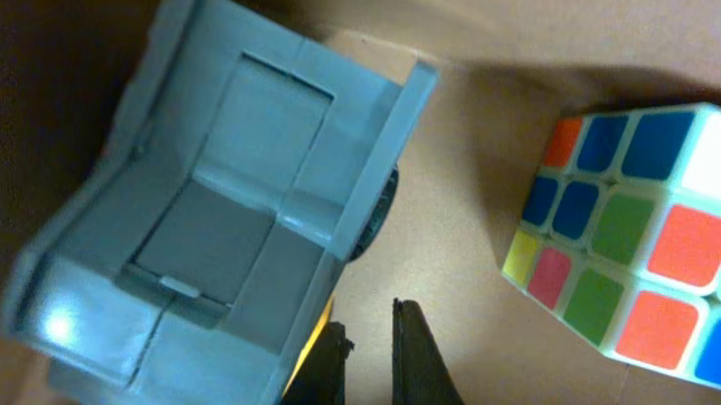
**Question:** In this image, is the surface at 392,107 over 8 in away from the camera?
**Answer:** No

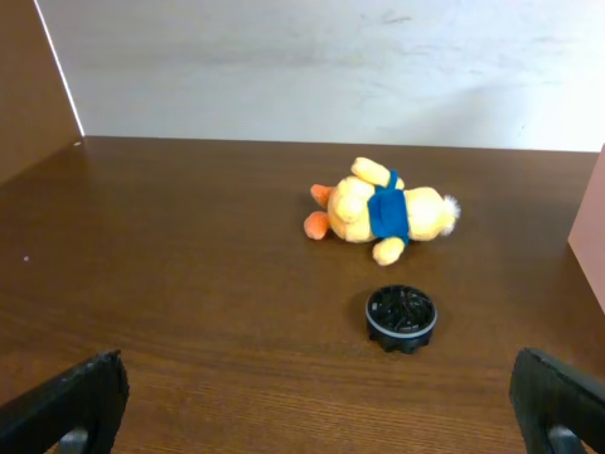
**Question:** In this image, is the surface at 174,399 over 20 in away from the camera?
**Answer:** No

